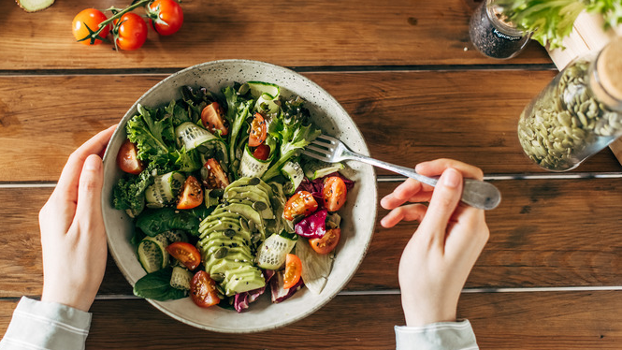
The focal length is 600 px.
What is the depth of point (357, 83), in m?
0.65
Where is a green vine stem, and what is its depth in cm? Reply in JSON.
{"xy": [124, 11], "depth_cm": 62.3}
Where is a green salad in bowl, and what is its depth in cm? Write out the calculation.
Position in the image: (236, 196)
Endpoints: (157, 84), (312, 311)
Span in pixels = sqrt((312 - 157)^2 + (311 - 84)^2) = 275 px
Actual span: about 25.8 cm
Distance = focal length * actual span / span in pixels = 600 * 25.8 / 275 = 56.3 cm
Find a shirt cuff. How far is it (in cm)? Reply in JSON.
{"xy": [43, 344], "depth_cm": 52.8}
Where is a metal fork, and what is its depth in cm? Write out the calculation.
Position in the image: (341, 153)
Endpoints: (306, 146), (499, 200)
Span in pixels = sqrt((499 - 306)^2 + (200 - 146)^2) = 200 px
Actual span: about 17.4 cm
Distance = focal length * actual span / span in pixels = 600 * 17.4 / 200 = 52.2 cm
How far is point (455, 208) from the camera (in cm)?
51.2
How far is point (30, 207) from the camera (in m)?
0.62
